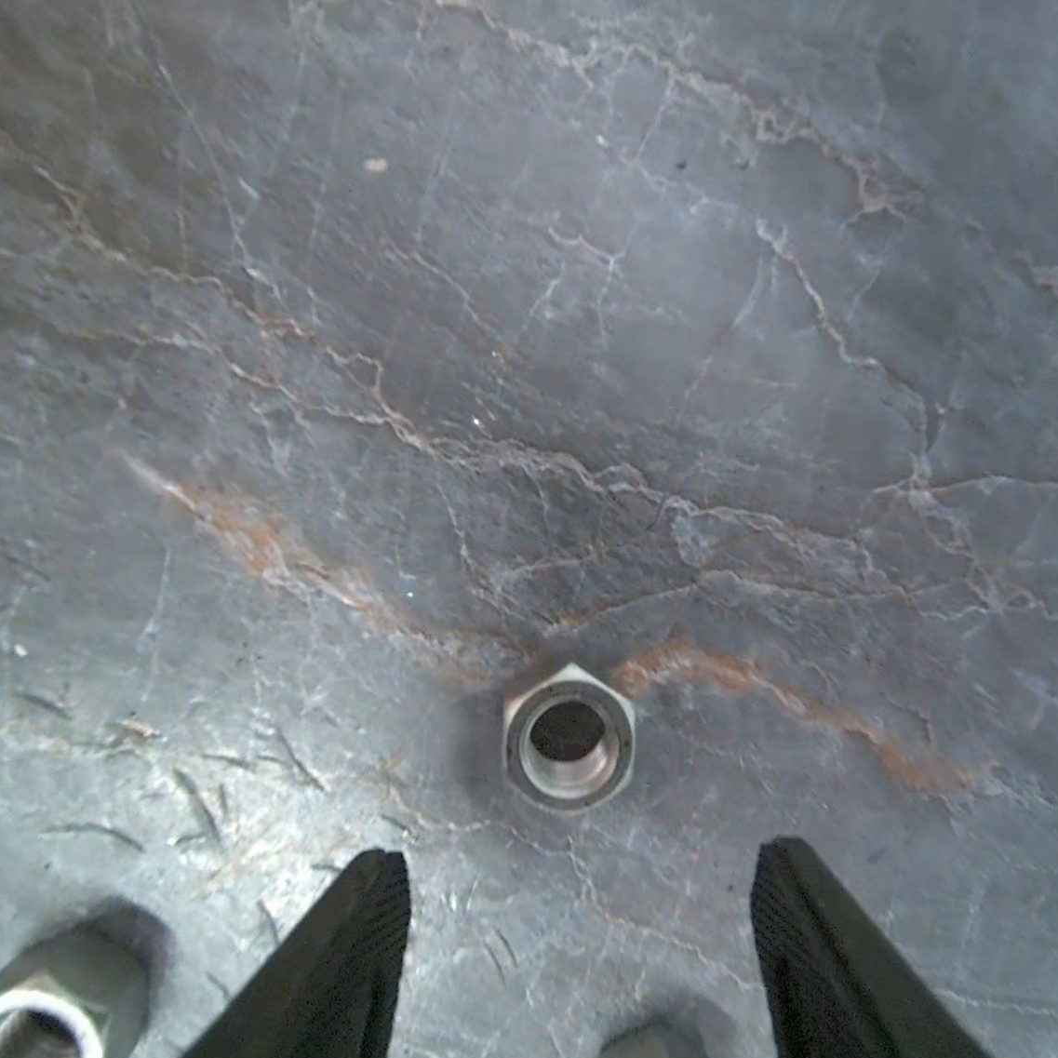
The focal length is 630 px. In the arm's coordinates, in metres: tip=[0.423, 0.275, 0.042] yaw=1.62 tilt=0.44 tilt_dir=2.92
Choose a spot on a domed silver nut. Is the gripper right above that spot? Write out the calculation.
Domed silver nut: pixel (567, 723)
Spot straight below the gripper: (568, 816)
Offset right in the image: about 0.000 m
Offset up in the image: about 0.018 m
Image right, in the arm's axes = (cos(yaw), sin(yaw)) = (cos(1.62), sin(1.62)) = (-0.049, 0.999)
Image up, in the arm's axes = (-sin(yaw), cos(yaw)) = (-0.999, -0.049)
Move = offset right * image right + offset up * image up = 0.000 * (-0.049, 0.999) + 0.018 * (-0.999, -0.049) = (-0.018, -0.001) m
Target = tip + move = (0.423, 0.275) + (-0.018, -0.001) = (0.405, 0.274) m
Length of the move = sqrt((-0.018)^2 + (-0.001)^2) = 0.018 m
Lined up (within 0.02 m)? 0.018 < 0.02, so yes
